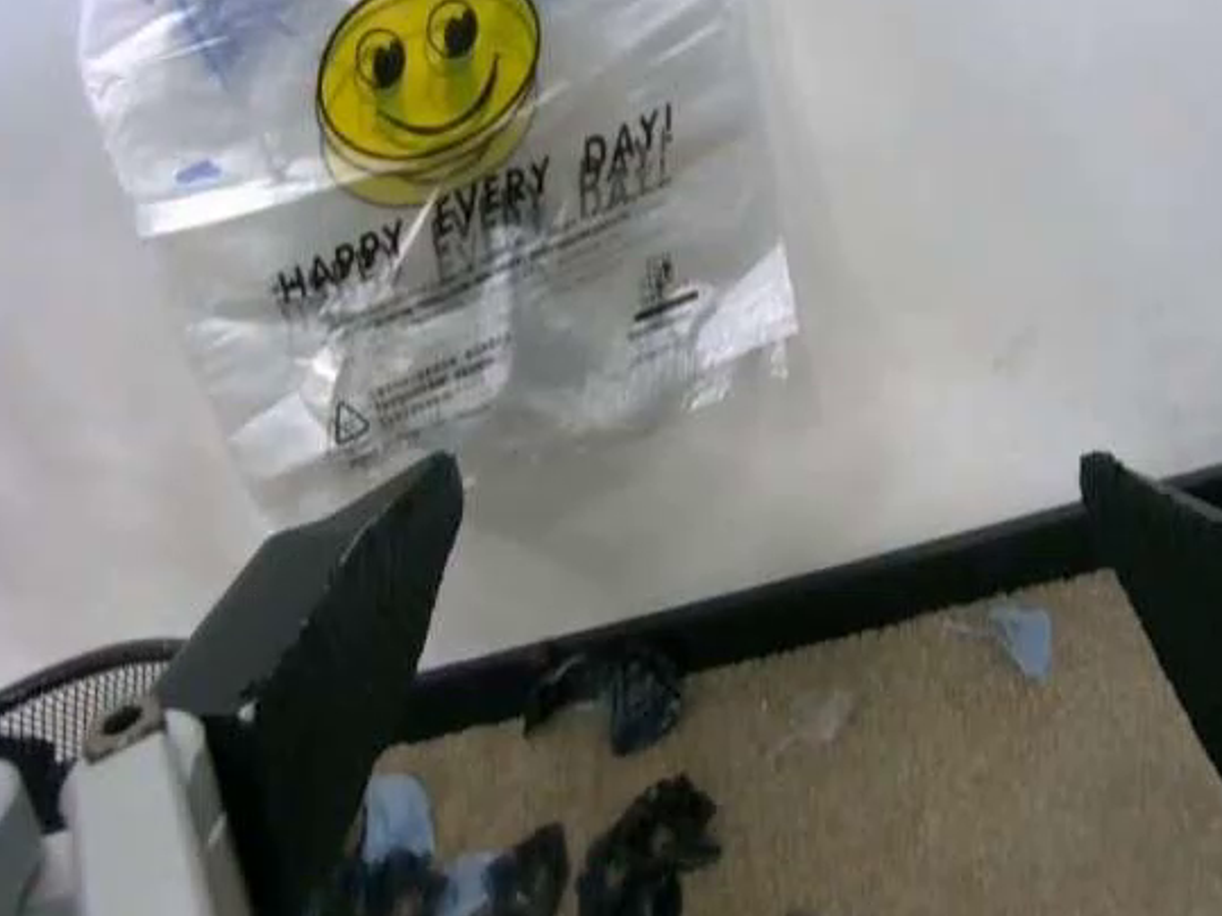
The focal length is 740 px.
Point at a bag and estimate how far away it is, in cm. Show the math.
Pixel: (443, 157)
Endpoints: (139, 224), (759, 125)
Span in pixels = √((759 - 139)² + (224 - 125)²) = 628 px
Actual span ≈ 32.3 cm
Depth = focal length × actual span / span in pixels = 740 × 32.3 / 628 = 38.1 cm
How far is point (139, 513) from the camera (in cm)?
50.4
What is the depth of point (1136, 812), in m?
0.439
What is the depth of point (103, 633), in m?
0.549
